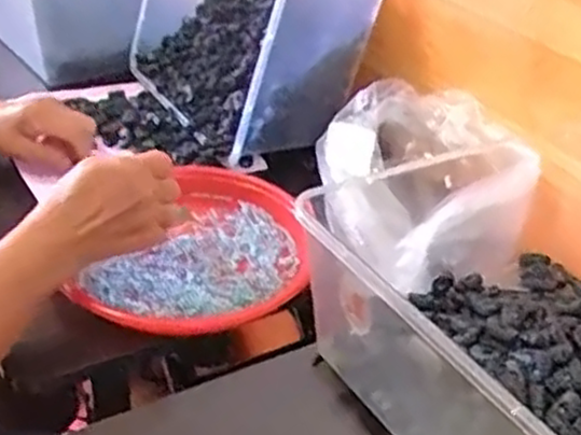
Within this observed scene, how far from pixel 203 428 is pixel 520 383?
22.8cm

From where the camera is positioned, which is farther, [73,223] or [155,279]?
[155,279]

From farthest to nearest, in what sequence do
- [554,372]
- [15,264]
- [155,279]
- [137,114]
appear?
[137,114], [155,279], [15,264], [554,372]

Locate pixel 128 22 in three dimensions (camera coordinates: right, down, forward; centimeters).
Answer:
(-23.6, -28.5, 115.0)

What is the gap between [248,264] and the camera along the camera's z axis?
72.6cm

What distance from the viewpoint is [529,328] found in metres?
0.587

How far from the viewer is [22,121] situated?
0.793m

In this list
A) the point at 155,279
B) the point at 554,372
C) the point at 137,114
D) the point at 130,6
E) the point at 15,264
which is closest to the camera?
the point at 554,372

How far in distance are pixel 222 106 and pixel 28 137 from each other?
0.721 feet

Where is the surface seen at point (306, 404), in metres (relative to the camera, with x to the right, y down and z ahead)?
(0.012, 0.144, 0.606)

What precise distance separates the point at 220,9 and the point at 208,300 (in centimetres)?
49.0

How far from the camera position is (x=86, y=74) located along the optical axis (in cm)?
111.2

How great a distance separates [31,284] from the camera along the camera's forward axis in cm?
58.6

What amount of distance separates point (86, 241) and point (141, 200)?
0.055m

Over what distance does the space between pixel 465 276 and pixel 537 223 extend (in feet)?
0.326

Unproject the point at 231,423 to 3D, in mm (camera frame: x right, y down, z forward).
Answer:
(-44, 153, 583)

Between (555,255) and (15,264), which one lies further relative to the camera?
(555,255)

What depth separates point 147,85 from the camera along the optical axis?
1.051 metres

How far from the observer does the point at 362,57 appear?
2.930 ft

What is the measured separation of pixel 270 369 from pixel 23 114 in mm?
375

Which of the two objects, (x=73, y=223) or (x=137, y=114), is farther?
(x=137, y=114)

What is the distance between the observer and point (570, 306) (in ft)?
2.181

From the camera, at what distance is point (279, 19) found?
781mm
